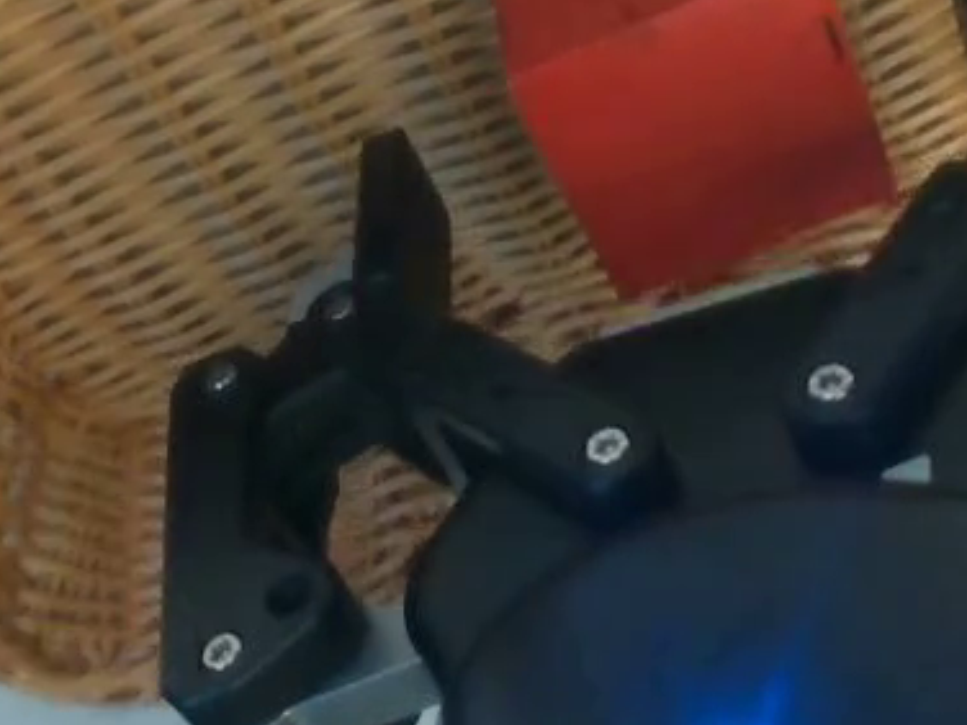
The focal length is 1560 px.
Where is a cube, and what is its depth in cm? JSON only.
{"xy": [687, 57], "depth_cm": 22.7}
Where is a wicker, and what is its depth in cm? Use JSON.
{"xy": [52, 104], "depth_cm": 29.1}
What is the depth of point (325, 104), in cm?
29.5
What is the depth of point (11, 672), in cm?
31.9
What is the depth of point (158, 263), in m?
0.315
